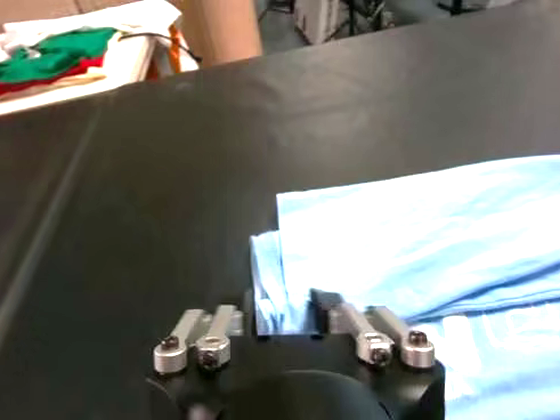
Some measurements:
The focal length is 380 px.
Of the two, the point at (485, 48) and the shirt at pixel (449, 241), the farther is the point at (485, 48).
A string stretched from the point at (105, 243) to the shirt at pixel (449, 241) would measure 29.0 cm.
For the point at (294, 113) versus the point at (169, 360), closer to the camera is the point at (169, 360).
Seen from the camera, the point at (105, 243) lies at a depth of 33.7 cm.
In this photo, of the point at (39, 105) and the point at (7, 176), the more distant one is the point at (39, 105).
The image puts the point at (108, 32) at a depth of 74.5 cm.
